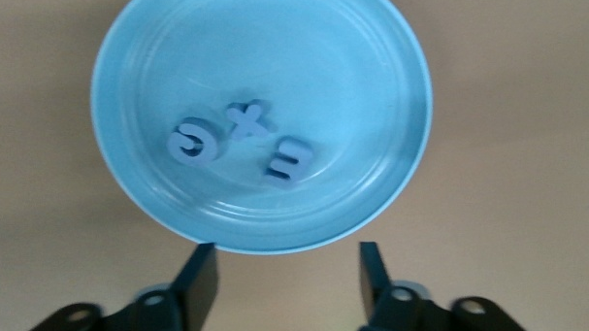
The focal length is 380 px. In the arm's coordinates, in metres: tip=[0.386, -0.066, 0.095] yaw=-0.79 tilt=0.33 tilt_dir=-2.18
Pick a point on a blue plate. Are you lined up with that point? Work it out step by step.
Blue plate: at (125, 63)
Spot straight below the gripper: (284, 152)
Gap right in the image: about -0.086 m
Gap up in the image: about 0.065 m
Image right, in the arm's axes = (cos(yaw), sin(yaw)) = (cos(-0.79), sin(-0.79)) = (0.704, -0.710)
Image up, in the arm's axes = (-sin(yaw), cos(yaw)) = (0.710, 0.704)
Move = gap right * image right + gap up * image up = -0.086 * (0.704, -0.710) + 0.065 * (0.710, 0.704) = (-0.014, 0.107) m
Target = tip + move = (0.386, -0.066) + (-0.014, 0.107) = (0.372, 0.041) m
Distance to move = sqrt((-0.014)^2 + 0.107^2) = 0.108 m
Lined up (within 0.02 m)? 0.108 >= 0.02, so no
